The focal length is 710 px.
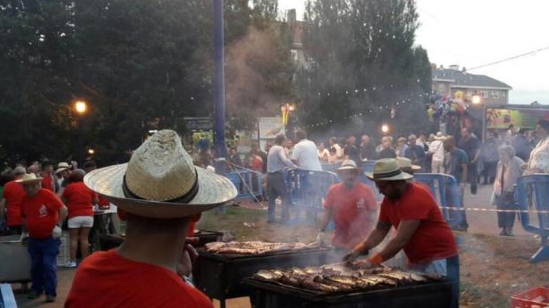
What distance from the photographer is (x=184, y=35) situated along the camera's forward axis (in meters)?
30.3

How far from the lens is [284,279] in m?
5.94

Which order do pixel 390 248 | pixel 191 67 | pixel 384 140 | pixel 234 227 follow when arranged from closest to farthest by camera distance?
1. pixel 390 248
2. pixel 234 227
3. pixel 384 140
4. pixel 191 67

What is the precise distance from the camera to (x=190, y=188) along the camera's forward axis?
206 cm

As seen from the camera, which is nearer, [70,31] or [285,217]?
[285,217]

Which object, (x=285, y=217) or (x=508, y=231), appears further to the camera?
(x=285, y=217)

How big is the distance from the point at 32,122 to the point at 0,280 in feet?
77.4

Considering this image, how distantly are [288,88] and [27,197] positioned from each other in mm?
24355

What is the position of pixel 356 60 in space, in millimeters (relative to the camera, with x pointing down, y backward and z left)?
(-6611, -50086, -5814)

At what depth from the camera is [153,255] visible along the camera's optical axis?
204 centimetres

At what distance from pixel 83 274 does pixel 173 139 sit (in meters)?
0.48

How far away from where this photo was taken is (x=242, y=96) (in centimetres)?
3245

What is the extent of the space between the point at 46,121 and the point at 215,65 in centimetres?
2046

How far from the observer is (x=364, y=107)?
5000 cm

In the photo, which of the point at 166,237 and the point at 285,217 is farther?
the point at 285,217

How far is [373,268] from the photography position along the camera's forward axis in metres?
6.30

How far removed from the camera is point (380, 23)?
164 ft

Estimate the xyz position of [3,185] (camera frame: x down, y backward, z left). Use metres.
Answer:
(0.61, -13.81, 5.18)

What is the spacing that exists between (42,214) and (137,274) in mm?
9008

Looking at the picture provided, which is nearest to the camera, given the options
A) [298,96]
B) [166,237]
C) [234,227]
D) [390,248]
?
[166,237]

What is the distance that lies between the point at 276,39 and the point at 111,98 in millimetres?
8347

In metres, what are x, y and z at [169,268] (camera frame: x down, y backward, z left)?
(0.33, -2.04, 0.30)

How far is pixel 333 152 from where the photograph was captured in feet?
81.8
